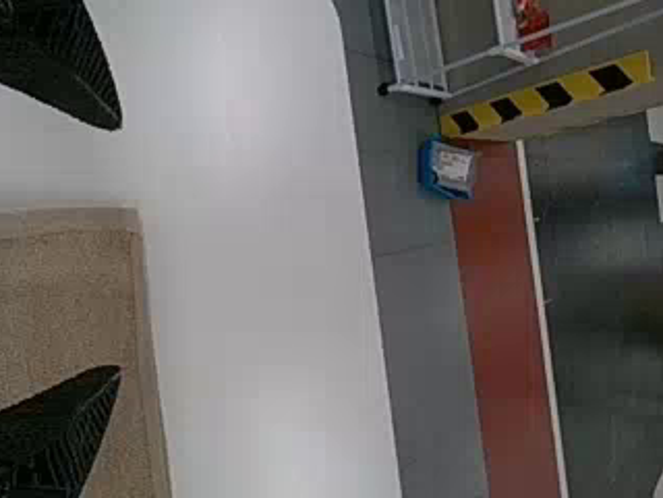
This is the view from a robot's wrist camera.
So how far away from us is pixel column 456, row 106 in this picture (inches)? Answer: 80.6 in
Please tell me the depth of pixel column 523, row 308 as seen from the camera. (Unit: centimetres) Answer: 263.5 cm
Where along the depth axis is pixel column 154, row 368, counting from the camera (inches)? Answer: 12.0 in
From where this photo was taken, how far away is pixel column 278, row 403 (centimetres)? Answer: 37.9 cm
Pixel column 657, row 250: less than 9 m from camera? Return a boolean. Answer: True
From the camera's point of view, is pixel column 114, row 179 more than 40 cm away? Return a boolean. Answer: False
